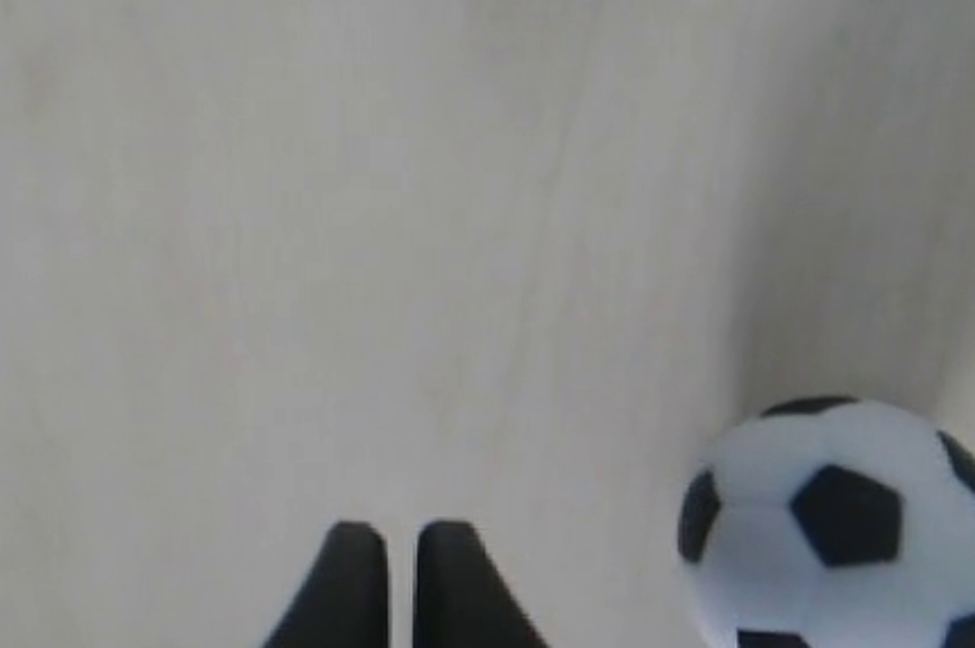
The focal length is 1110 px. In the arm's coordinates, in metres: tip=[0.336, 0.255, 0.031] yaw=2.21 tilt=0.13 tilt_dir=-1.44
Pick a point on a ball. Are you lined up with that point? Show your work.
Ball: pixel (849, 547)
Spot straight below the gripper: (429, 473)
Gap right in the picture ≈ 0.045 m
Gap up in the picture ≈ 0.010 m, after correcting for the viewing angle (in raw pixels, the point is below the landing spot)
Picture right, in the arm's axes = (cos(yaw), sin(yaw)) = (cos(2.21), sin(2.21)) = (-0.597, 0.803)
Picture up, in the arm's axes = (-sin(yaw), cos(yaw)) = (-0.803, -0.597)
Move = gap right * picture right + gap up * picture up = 0.045 * (-0.597, 0.803) + 0.010 * (-0.803, -0.597) = (-0.035, 0.030) m
Goal = tip + move = (0.336, 0.255) + (-0.035, 0.030) = (0.301, 0.285) m
Distance to move = sqrt((-0.035)^2 + 0.030^2) = 0.046 m
Lined up (within 0.02 m)? 0.046 >= 0.02, so no
